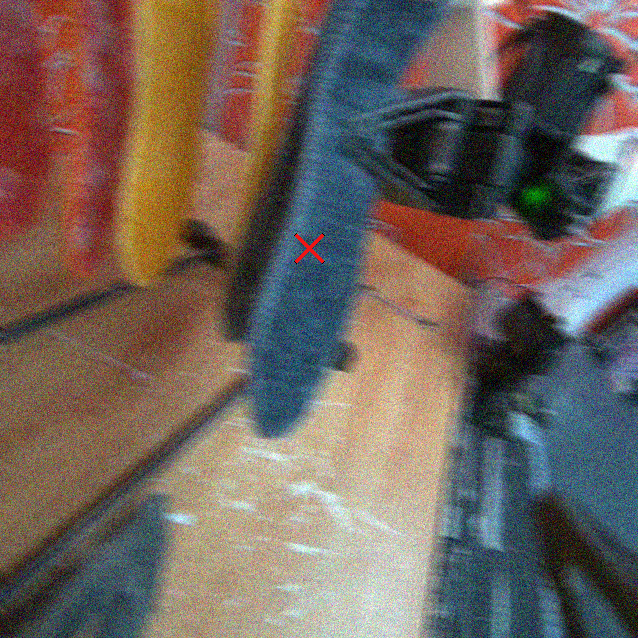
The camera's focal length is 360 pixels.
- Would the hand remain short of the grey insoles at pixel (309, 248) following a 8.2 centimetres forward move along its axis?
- yes
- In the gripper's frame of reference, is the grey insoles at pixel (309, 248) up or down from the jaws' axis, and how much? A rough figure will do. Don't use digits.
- up by three centimetres
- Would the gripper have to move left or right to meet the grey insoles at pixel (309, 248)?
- left
